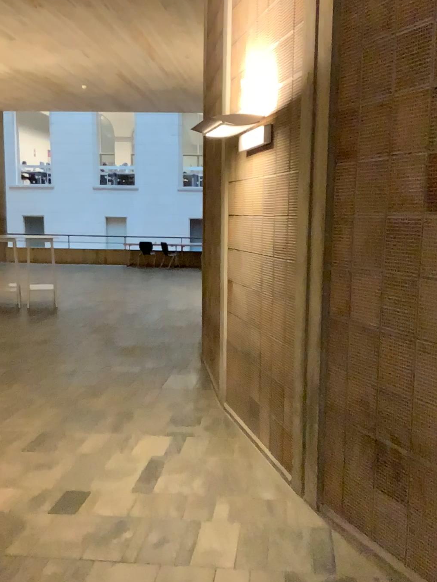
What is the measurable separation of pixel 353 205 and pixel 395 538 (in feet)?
5.01

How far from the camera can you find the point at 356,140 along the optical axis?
3.24 m

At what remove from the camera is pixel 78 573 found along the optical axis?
2961 mm

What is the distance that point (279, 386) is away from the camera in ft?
13.7

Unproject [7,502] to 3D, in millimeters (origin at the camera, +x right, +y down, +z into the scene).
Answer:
(-1130, 1133, 3678)

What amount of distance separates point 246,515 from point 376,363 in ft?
3.68

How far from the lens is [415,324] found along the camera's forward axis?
285cm

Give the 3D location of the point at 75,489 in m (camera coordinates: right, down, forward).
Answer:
(-0.80, 1.11, 3.85)

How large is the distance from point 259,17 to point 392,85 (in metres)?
1.42

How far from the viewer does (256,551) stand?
320 cm

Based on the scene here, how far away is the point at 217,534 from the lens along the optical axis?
132 inches

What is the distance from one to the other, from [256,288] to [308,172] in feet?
3.67

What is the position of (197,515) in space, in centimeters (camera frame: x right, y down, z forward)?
(-11, 117, 357)

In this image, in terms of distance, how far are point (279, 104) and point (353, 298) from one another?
136cm

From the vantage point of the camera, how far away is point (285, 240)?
4074mm

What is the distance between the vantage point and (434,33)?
8.87 feet

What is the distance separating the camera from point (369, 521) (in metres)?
3.18
